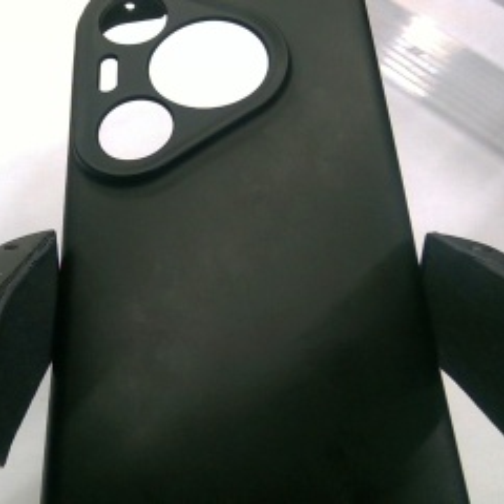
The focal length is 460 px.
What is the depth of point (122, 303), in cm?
8.4
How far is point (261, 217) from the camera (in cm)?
8.9
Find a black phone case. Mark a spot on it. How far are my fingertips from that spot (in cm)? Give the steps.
Where the fingertips would meet: pixel (231, 260), depth ≈ 11.2 cm
Black phone case: pixel (248, 391), depth ≈ 7.7 cm
Forward = object depth - fingertip depth = 7.7 - 11.2 = -3.5 cm
Right of the fingertips ≈ 0.0 cm
Down from the fingertips ≈ 2.2 cm
Straight-line distance = √(forward² + right² + down²) = √((-3.5)² + 0.0² + 2.2²) = 4.1 cm
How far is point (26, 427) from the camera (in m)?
0.161
